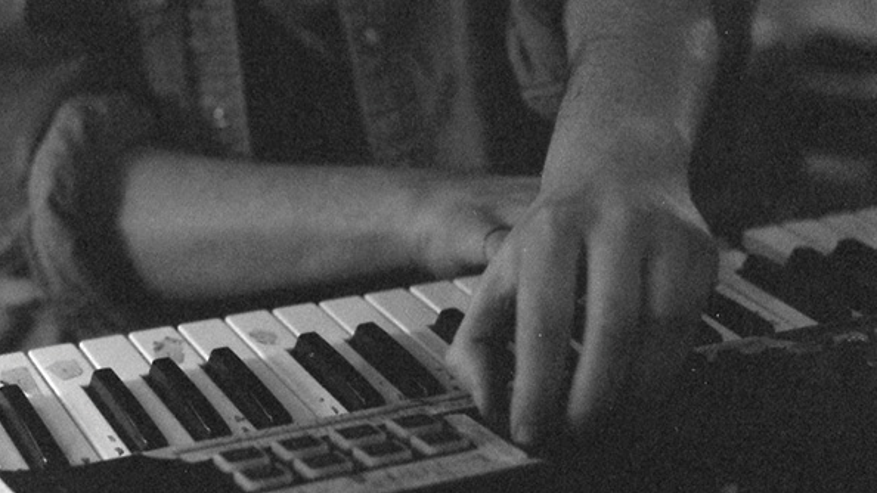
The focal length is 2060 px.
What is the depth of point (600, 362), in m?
0.777
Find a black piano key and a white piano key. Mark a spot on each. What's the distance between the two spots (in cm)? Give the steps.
Black piano key: pixel (394, 362), depth ≈ 85.1 cm
White piano key: pixel (374, 315), depth ≈ 91.3 cm
Offset in the image plane ≈ 1.9 cm
Depth offset = 91.3 - 85.1 = 6.2 cm
Total distance = √(offset in the image plane² + depth offset²) = √(1.9² + 6.2²) = 6.5 cm
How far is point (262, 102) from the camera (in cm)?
112.4
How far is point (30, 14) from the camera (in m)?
1.056
